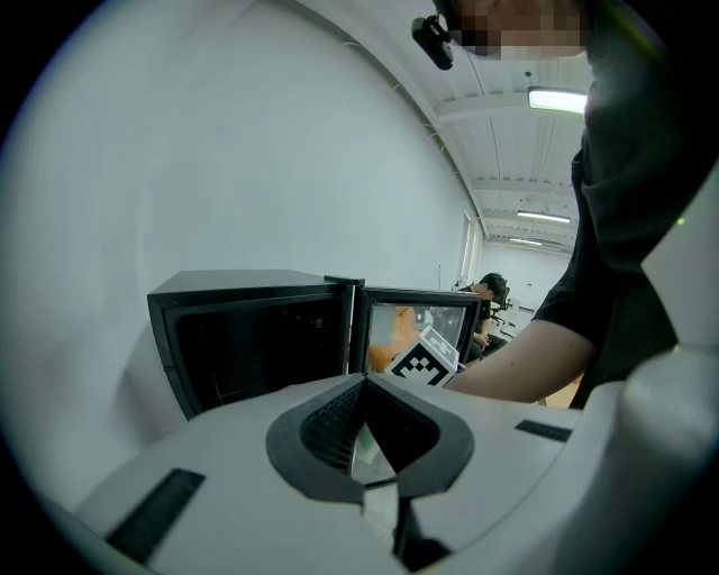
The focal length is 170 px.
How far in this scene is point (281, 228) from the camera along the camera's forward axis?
2.483ft

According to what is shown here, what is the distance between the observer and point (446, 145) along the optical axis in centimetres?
163.0

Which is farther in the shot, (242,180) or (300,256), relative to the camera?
(300,256)

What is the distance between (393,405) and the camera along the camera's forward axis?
0.076m

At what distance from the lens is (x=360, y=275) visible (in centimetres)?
120.9

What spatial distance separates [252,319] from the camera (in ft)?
1.670

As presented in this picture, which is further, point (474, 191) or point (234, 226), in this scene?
point (474, 191)

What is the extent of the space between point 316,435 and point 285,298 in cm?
26.5

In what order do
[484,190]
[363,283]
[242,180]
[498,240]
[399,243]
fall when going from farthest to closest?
1. [498,240]
2. [484,190]
3. [399,243]
4. [242,180]
5. [363,283]

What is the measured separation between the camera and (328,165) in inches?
33.07

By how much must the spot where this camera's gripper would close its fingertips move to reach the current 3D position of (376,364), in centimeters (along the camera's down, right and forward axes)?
(31.7, 7.0, 67.8)

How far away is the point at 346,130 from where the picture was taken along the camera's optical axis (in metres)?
0.844

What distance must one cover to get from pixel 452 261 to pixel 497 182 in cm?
167.1

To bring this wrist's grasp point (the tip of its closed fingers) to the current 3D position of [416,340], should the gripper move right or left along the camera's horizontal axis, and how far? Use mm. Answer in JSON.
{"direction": "right", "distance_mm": 62}

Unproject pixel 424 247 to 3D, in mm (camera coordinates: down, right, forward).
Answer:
(-459, 706, 1815)

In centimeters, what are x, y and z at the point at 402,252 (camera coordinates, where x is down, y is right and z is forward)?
(-33.8, 38.6, 153.2)

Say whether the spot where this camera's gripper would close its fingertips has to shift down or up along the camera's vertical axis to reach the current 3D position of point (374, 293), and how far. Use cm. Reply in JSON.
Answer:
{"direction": "up", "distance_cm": 4.2}

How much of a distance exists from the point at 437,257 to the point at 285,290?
2.209 metres

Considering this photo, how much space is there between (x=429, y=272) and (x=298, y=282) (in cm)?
197.2

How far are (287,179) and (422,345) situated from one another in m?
0.902

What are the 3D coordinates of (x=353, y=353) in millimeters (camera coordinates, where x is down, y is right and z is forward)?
(155, -18, 393)

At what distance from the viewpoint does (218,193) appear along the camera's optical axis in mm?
516

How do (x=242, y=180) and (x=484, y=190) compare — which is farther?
(x=484, y=190)

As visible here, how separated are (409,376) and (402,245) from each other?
1.444m

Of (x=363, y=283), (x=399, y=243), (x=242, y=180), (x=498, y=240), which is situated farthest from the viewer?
(x=498, y=240)

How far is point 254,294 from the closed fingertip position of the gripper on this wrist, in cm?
23.6

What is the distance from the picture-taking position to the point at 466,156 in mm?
1919
